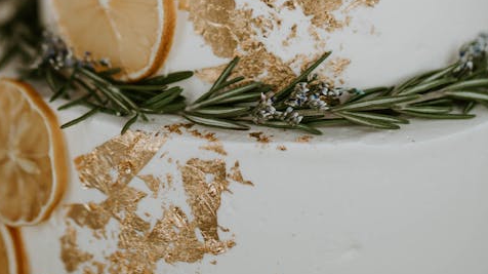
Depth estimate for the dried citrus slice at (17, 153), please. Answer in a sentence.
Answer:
From where the picture was taken, the dried citrus slice at (17, 153) is about 548 mm away.
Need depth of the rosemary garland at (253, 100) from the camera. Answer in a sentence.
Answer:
Along the camera's viewing axis, the rosemary garland at (253, 100) is 517 mm out.
